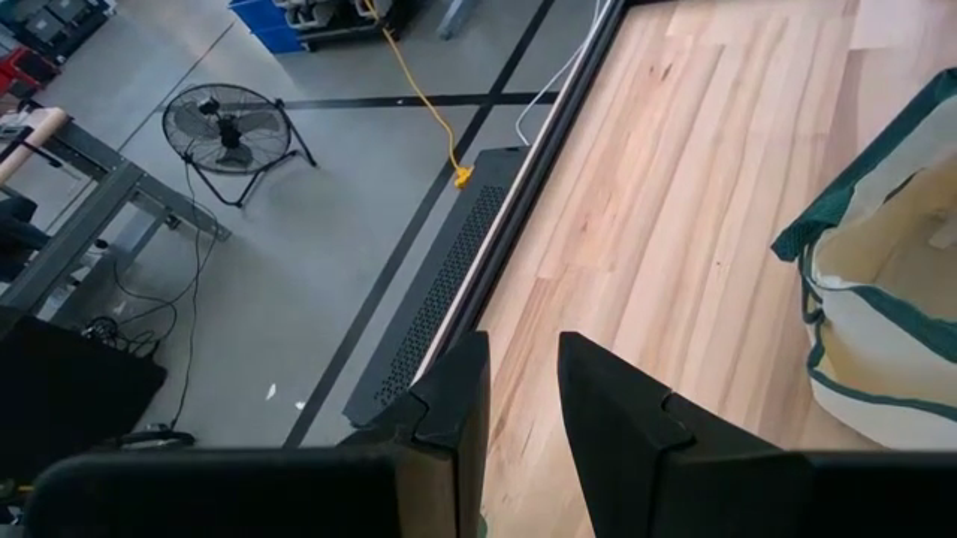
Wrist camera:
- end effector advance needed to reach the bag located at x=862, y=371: 11 cm.
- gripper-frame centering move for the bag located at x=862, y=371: Right: 18 cm / down: 7 cm.
